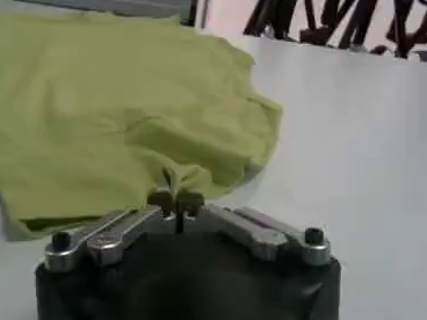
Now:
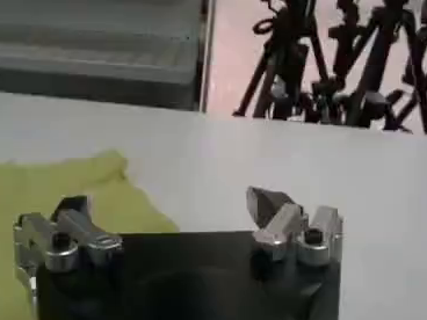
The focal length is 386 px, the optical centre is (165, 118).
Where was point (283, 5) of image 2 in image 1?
out of view
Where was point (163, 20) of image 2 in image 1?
out of view
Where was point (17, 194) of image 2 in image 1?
[31, 56]
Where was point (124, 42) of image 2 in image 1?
out of view
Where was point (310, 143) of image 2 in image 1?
[282, 51]
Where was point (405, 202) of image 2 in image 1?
[351, 87]
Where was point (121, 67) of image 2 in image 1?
[121, 3]
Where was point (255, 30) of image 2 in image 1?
out of view
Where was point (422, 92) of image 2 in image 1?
[404, 51]
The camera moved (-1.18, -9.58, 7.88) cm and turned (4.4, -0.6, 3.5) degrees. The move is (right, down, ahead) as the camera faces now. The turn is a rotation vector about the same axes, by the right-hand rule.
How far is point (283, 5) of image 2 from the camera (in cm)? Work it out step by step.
In image 1: out of view, so can't triangulate
Depth by eye ~ 107.4 cm
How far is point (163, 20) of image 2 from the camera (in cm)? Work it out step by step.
In image 1: out of view, so can't triangulate
Depth by eye ~ 131.2 cm
